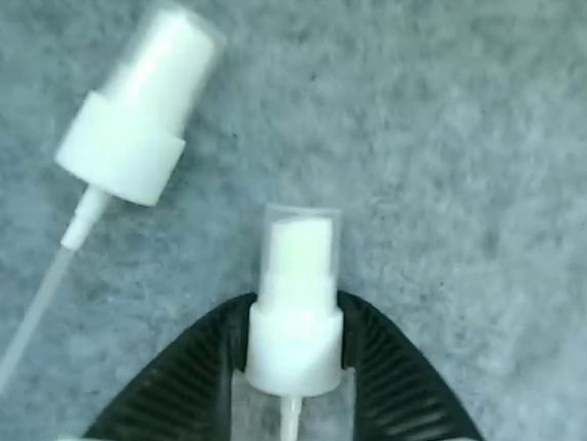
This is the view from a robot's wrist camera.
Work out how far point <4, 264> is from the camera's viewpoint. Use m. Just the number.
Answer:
0.12
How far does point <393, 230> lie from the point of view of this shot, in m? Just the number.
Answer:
0.11
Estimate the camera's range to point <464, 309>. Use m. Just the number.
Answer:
0.12
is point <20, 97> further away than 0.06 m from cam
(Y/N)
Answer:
Y
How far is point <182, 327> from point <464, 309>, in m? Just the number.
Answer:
0.07
